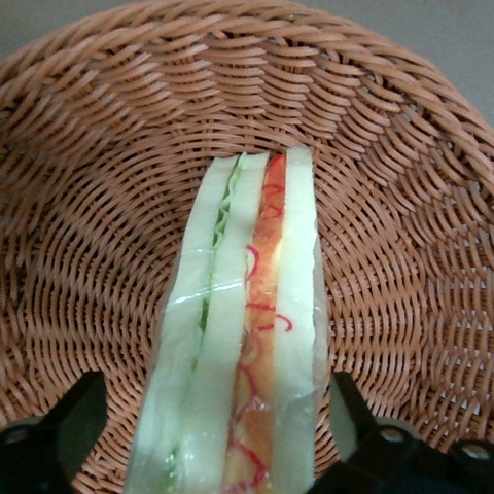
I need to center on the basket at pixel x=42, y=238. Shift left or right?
The answer is left.
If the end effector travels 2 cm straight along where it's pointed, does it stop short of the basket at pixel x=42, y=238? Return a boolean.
True
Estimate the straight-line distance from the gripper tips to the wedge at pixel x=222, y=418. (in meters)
I estimate 0.053 m.
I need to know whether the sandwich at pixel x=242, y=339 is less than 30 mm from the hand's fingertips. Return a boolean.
False
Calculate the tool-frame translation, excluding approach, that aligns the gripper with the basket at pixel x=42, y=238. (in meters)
Shift 0.095 m to the left and 0.052 m up.
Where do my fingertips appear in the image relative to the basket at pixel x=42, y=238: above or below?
The fingertips appear below the basket at pixel x=42, y=238 in the image.
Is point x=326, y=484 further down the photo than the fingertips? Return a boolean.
True.
